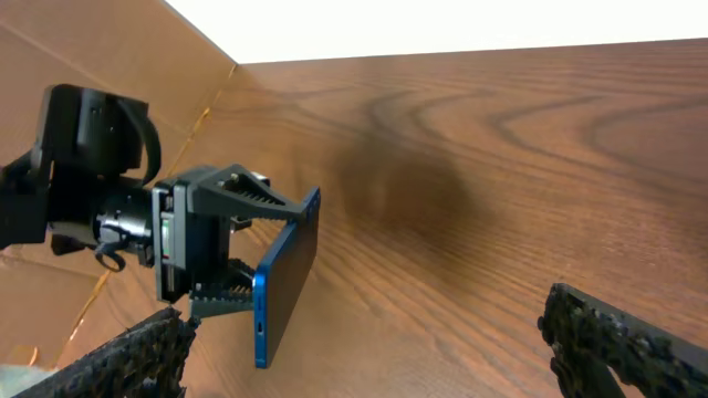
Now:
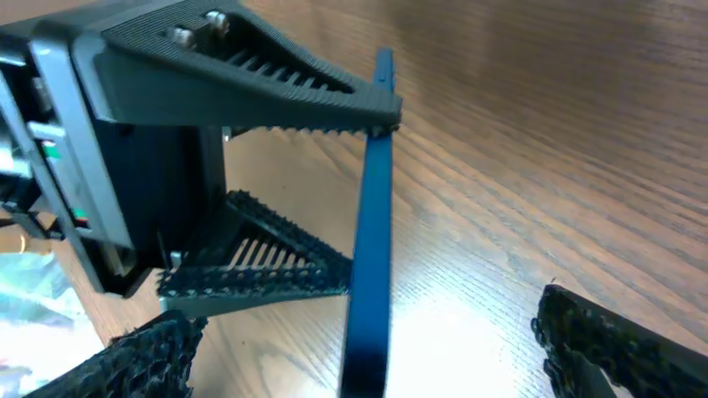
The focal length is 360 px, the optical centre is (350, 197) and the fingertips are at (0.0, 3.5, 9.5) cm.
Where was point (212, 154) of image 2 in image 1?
[224, 237]
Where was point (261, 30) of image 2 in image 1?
[252, 180]
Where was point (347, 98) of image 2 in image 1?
[282, 207]
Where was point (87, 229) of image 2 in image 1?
[167, 259]
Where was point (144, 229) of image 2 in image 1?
[190, 262]
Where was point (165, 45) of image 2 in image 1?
[215, 187]
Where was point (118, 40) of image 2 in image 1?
[201, 185]
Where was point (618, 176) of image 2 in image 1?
[500, 276]
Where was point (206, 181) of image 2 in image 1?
[219, 250]
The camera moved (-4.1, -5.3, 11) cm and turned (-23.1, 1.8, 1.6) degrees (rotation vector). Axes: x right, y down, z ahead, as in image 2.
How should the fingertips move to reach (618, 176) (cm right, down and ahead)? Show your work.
In image 1: (500, 276)
Lens distortion: small
Without the rotation = (500, 276) rotated by (23.1, -1.8, -1.6) degrees = (486, 125)
Disparity in x = 486 − 618 = -132 px
Pixels from centre = 486 − 350 = 136 px
Depth = (focal length × move right − pixels from centre × move ahead) ÷ disparity = (360 × (-4.1) − 136 × 11) ÷ (-132) = (-1476 − 1496) ÷ (-132) = -2972 ÷ (-132) = 22.5 cm
Right of the camera ≈ 17.0 cm
Down from the camera ≈ -1.3 cm
Offset = (right, down, depth) − fingertips = (17.0, -1.3, 22.5) − (0.0, 3.5, 9.5) = (17.0, -4.8, 13.0) cm
Between the fingers? no
